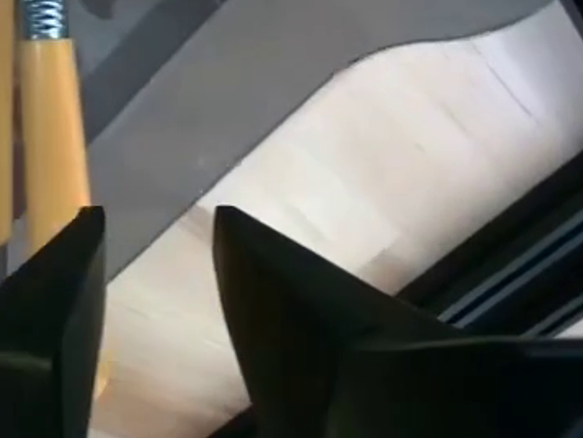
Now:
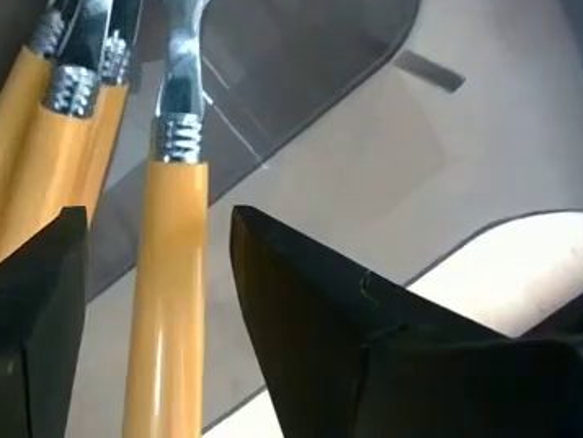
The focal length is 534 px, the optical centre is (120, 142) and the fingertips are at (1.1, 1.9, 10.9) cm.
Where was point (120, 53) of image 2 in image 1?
out of view
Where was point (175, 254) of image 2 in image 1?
[51, 118]
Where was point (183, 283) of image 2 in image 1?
[61, 141]
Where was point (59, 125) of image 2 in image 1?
out of view
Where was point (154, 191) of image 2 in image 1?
[26, 64]
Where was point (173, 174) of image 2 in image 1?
[42, 48]
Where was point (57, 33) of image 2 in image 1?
out of view
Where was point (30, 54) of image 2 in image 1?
out of view
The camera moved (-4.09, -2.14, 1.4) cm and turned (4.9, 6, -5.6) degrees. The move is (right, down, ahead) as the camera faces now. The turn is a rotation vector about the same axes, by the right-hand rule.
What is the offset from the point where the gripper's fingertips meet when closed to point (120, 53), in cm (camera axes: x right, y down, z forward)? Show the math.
In image 1: out of view, so can't triangulate
Depth by eye ≈ 12.2 cm
Right of the camera = (x - centre x) × depth / focal length = (120 - 120) × 12.2 / 534 = 0.0 cm
Down from the camera = (y - centre y) × depth / focal length = (53 - 142) × 12.2 / 534 = -2.0 cm
Offset = (right, down, depth) - fingertips = (0.0, -2.0, 12.2) - (1.1, 1.9, 10.9) = (-1.1, -3.9, 1.3) cm
Between the fingers? no
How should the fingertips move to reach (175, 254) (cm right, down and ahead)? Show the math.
In image 1: (51, 118)
Lens distortion: small
Corrected for the turn = (51, 118) rotated by (-4.9, -6, 5.6) degrees = (-6, 154)
Shift in x = -6 - 175 = -181 px
Pixels from centre = -6 - 120 = -126 px
Depth = (focal length × move right - pixels from centre × move ahead) / shift = (534 × (-4.09) - (-126) × 1.4) / (-181) = (-2184.06 - (-176.4)) / (-181) = -2007.66 / (-181) = 11.1 cm
Right of the camera = (x - centre x) × depth / focal length = (175 - 120) × 11.1 / 534 = 1.1 cm
Down from the camera = (y - centre y) × depth / focal length = (254 - 142) × 11.1 / 534 = 2.3 cm
Offset = (right, down, depth) - fingertips = (1.1, 2.3, 11.1) - (1.1, 1.9, 10.9) = (0.0, 0.4, 0.2) cm
Between the fingers? yes
